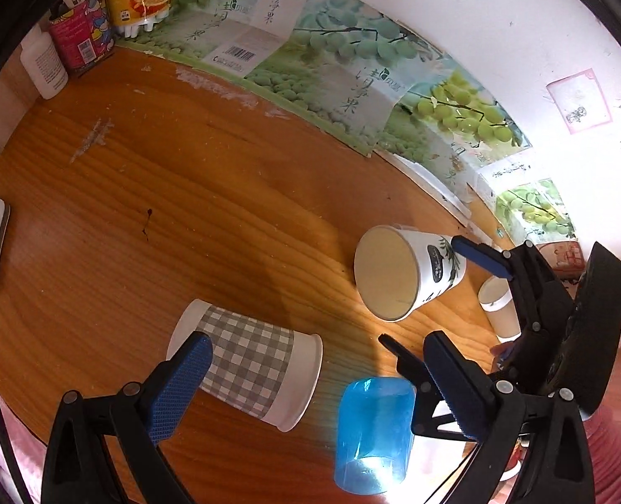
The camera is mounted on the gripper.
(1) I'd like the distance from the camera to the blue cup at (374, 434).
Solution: 0.153m.
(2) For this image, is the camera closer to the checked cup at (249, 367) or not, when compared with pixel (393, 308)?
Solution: Yes.
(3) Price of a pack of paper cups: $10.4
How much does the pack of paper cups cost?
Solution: The pack of paper cups costs $10.4.
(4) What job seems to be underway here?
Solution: Picking up or sorting cups
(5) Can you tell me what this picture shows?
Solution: Black gripper fingers reach over a wooden tabletop where several cups lie or stand, with green fruit-patterned paper along the far edge.
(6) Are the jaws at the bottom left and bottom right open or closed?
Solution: Open
